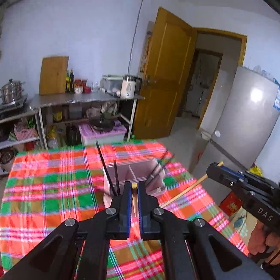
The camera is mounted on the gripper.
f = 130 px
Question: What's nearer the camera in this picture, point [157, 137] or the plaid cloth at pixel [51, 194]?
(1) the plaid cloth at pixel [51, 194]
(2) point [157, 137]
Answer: 1

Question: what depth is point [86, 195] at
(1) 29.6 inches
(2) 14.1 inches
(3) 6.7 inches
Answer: 2

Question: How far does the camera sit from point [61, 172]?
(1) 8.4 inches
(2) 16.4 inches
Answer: 2

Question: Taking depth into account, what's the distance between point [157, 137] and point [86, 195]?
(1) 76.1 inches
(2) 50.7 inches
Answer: 1

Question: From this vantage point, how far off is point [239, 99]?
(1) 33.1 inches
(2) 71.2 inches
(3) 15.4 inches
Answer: 1

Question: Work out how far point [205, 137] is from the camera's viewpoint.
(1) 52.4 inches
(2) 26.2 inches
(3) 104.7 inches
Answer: 3

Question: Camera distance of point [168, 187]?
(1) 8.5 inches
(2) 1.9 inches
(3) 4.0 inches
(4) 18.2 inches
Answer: 4

